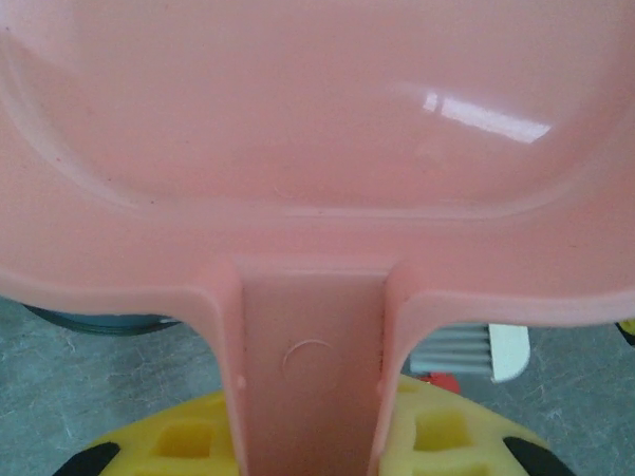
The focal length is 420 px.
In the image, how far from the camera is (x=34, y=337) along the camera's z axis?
334 millimetres

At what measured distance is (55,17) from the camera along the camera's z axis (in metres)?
0.077

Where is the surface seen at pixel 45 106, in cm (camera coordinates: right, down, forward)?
(-5.3, -2.6, 8.0)

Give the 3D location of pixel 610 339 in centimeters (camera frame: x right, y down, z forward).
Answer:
(40.4, 14.0, 58.1)

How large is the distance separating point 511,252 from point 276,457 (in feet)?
0.167

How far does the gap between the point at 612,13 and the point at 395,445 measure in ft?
0.264

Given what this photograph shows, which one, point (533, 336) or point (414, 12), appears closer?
point (414, 12)

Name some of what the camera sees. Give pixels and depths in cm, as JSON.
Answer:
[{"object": "pink dustpan", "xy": [311, 143], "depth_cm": 8.1}]

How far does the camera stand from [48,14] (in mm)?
76

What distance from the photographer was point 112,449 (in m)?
0.060

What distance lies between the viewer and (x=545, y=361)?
522 millimetres

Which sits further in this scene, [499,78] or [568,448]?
[568,448]

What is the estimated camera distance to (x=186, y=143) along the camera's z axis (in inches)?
3.23

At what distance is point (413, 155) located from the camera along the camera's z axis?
81mm

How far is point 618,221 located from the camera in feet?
0.221

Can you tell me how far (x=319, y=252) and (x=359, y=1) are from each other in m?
0.047

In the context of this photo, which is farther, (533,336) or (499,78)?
(533,336)
